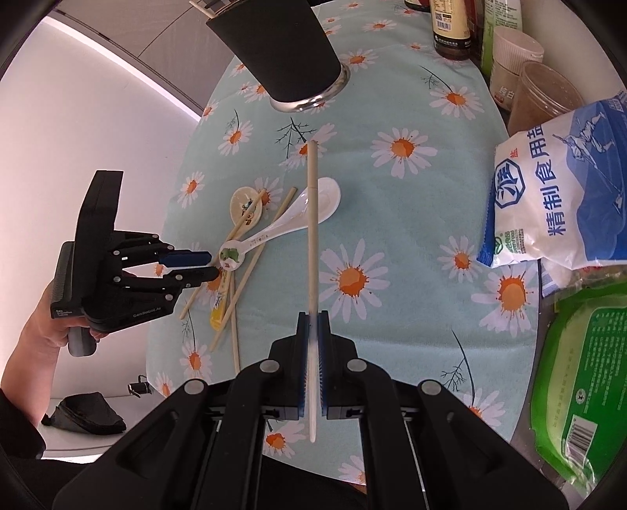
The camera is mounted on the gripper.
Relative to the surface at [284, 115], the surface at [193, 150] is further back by 7.5 cm.
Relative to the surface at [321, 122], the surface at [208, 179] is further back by 6.1 cm.
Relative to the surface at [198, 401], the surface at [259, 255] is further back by 17.5 cm.
